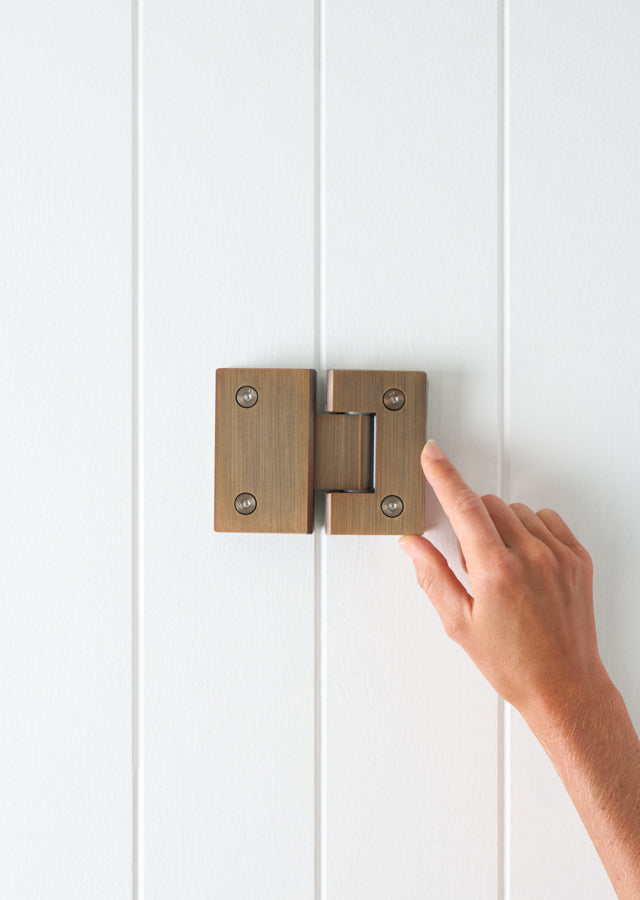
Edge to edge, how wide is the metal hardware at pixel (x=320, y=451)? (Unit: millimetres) Approximately 111mm
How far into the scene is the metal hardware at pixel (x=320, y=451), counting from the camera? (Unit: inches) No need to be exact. Approximately 21in
